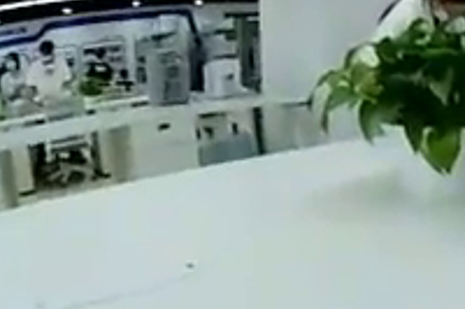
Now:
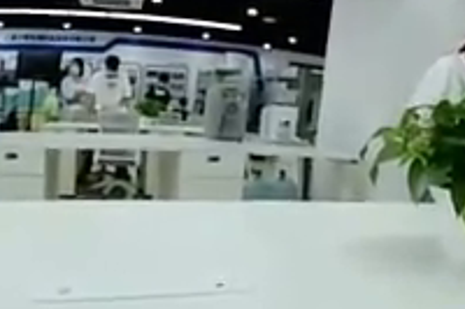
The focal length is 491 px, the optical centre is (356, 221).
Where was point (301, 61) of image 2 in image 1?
[235, 11]
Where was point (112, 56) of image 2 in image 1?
[46, 42]
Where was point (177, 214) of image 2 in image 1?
[138, 197]
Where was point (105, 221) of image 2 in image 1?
[69, 220]
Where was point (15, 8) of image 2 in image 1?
out of view
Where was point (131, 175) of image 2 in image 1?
[85, 157]
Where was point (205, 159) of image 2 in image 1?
[156, 128]
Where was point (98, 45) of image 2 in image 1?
[30, 34]
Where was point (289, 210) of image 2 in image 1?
[247, 170]
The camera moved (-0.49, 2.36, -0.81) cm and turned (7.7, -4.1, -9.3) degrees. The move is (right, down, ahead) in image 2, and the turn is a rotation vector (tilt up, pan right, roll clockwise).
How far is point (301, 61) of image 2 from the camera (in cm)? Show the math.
In image 1: (235, 11)
Lens distortion: too large to triangulate
Depth ≈ 513.7 cm
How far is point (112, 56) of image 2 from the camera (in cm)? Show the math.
In image 1: (46, 42)
Lens distortion: too large to triangulate
Depth ≈ 457.7 cm
